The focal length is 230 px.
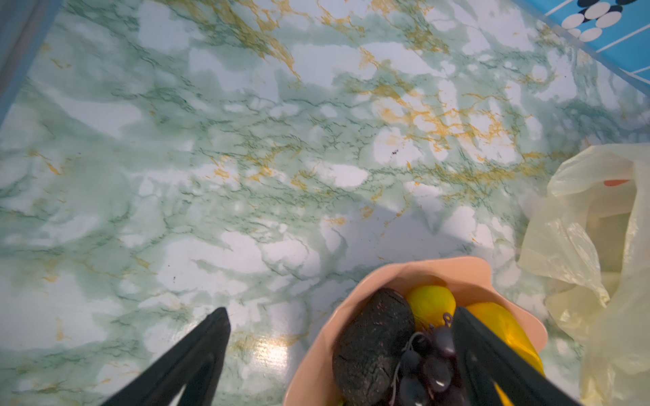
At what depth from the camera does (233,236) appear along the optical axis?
214 mm

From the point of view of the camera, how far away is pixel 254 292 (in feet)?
0.708

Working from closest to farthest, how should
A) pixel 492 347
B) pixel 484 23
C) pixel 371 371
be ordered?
pixel 492 347, pixel 371 371, pixel 484 23

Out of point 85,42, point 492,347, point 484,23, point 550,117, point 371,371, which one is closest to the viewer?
point 492,347

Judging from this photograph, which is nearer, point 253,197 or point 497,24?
point 253,197

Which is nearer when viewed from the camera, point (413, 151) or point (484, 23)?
point (413, 151)

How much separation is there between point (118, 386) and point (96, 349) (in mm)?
34

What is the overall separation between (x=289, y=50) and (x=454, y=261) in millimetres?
248

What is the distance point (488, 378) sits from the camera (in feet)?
0.245

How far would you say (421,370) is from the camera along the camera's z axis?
0.152 meters

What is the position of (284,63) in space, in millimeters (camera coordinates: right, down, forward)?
(-56, -119, 232)

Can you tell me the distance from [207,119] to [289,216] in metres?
0.115

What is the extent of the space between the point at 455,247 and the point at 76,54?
40.8cm

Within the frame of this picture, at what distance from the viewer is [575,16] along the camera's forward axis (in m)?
0.346

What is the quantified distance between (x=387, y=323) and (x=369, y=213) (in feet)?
0.337

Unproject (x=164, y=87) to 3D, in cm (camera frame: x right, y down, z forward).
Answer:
(-15.8, -8.5, 20.5)

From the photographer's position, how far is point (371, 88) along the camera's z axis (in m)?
0.255

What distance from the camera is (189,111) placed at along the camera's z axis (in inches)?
8.22

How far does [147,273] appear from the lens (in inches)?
7.69

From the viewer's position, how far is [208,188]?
0.690ft

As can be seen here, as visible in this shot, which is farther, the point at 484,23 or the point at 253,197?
the point at 484,23

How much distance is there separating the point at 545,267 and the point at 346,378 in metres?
0.254

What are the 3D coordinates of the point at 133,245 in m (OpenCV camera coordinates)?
(-0.176, 0.045, 0.194)
